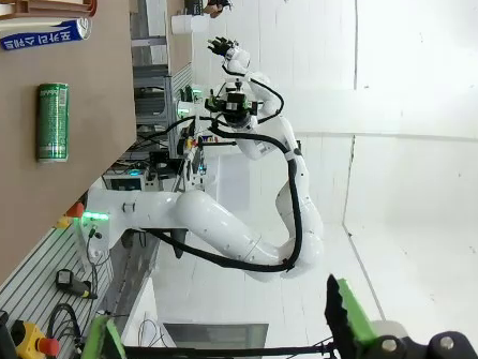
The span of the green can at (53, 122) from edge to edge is fifty-six millimetres.
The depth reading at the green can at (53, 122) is six hundred ten millimetres.
